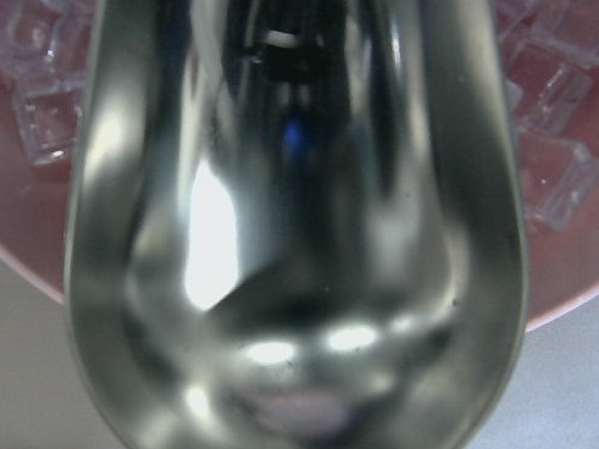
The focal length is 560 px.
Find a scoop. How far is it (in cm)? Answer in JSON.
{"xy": [290, 255], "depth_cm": 13.6}
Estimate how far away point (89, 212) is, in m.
0.12
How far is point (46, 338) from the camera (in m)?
0.30
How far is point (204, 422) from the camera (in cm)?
13.0
